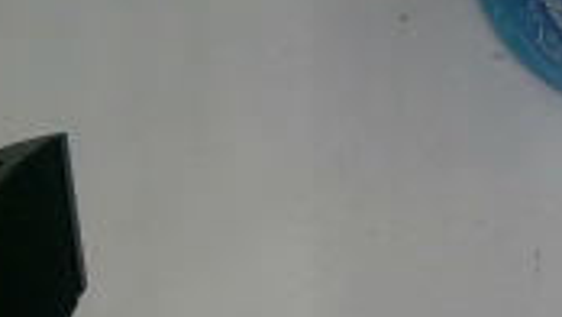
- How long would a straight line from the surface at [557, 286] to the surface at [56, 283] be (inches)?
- 9.8 inches
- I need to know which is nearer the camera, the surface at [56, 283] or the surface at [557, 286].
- The surface at [56, 283]
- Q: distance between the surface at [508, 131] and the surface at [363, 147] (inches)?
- 2.4 inches
